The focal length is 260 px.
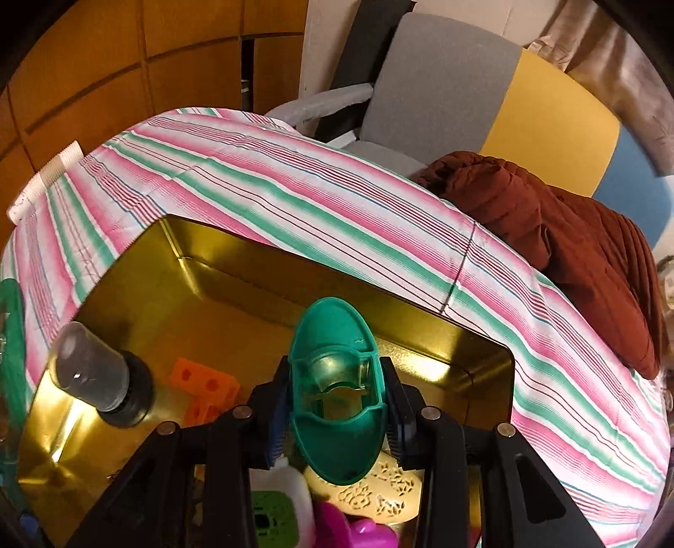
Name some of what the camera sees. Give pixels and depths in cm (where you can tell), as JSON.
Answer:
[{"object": "chair", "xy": [442, 84], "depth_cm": 51.0}, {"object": "brown cloth", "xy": [569, 249]}]

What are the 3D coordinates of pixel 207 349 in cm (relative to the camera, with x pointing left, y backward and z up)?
(9.0, -16.4, -3.9)

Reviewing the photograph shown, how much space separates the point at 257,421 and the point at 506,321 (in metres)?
0.231

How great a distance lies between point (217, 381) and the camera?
0.129 metres

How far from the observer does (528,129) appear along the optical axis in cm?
45.2

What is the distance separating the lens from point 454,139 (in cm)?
60.0

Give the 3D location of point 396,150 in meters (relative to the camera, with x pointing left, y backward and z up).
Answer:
(-0.196, -0.717, 0.457)

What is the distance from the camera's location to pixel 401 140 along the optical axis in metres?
0.689

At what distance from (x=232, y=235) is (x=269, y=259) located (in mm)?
30

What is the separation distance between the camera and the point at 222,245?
0.547 ft

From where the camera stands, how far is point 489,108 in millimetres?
481

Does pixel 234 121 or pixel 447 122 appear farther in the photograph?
pixel 447 122

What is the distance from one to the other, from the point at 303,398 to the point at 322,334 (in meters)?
0.028

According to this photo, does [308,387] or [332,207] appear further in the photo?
[332,207]

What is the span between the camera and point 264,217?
0.236m

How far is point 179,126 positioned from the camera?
35.5 centimetres

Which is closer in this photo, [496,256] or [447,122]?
[496,256]

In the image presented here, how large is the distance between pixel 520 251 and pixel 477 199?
88 millimetres
